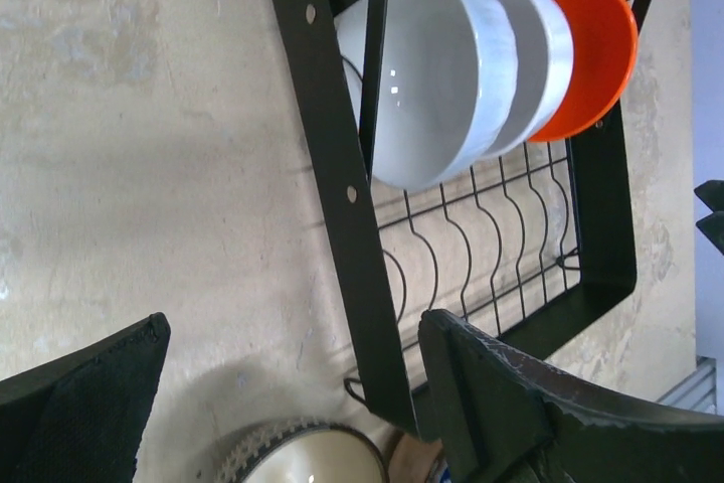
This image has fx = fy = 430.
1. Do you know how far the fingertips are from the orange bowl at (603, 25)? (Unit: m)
0.294 meters
